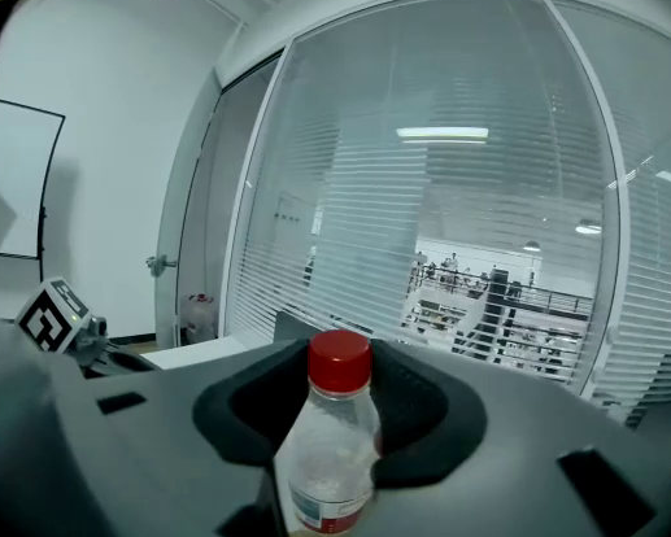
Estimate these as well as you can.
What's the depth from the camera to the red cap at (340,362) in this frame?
From where the picture was taken, the red cap at (340,362) is about 90 millimeters away.

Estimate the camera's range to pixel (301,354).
The scene depth at pixel (301,354) is 95 millimeters.

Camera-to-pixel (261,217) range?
Seen from the camera, pixel (261,217) lies at a depth of 768 millimeters.

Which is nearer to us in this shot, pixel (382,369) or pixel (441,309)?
Checking pixel (382,369) against pixel (441,309), the one with less depth is pixel (382,369).

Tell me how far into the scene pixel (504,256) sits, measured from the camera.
Pixel (504,256) appears at a camera distance of 358 millimeters.

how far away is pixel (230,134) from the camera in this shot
The scene depth at pixel (230,134) is 1639 millimeters.

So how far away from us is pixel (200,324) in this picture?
The distance between the lens and pixel (200,324) is 1696 millimeters.

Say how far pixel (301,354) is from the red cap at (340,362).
The real-world distance between pixel (301,354) and the red cap at (340,362) is approximately 20 millimeters.

